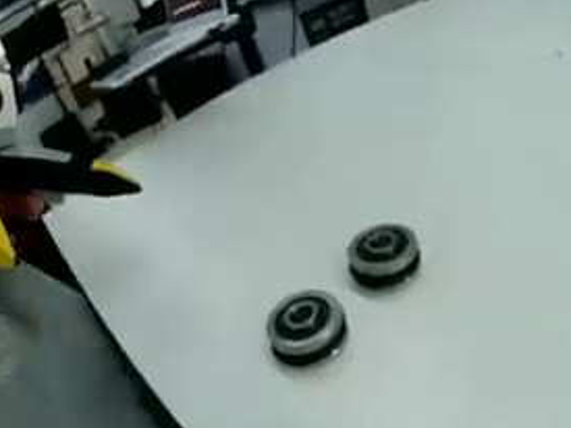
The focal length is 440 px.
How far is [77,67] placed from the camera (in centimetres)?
376.7

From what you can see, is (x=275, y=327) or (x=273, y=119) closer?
(x=275, y=327)

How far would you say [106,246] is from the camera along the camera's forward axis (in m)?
0.430

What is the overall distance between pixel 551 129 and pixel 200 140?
43.8cm

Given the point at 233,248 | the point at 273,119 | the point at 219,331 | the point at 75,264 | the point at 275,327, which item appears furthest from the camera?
the point at 273,119

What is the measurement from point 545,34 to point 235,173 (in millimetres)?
519

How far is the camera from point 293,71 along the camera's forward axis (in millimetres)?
738

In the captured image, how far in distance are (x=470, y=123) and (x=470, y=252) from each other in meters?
0.184

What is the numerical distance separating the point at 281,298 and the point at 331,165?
0.165 meters

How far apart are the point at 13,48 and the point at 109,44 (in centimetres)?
121.7

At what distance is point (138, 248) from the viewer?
40.1 cm

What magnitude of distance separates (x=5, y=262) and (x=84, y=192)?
0.381 feet

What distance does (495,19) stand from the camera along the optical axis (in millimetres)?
690

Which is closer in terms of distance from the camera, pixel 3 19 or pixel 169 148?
pixel 169 148

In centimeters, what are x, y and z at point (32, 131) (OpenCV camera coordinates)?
(-221.0, -73.4, 332.6)

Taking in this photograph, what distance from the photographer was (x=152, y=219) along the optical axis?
0.443 meters

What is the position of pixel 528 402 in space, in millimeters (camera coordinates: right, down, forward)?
(106, 83, 159)

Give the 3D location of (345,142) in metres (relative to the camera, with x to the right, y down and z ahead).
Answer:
(0.059, -0.072, 0.432)

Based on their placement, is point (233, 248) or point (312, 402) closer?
point (312, 402)

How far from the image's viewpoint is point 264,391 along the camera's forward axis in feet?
0.720

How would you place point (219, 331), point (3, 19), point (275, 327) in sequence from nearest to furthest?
point (275, 327), point (219, 331), point (3, 19)

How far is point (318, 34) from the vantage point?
2.190 metres

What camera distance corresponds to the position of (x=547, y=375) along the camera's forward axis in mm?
165
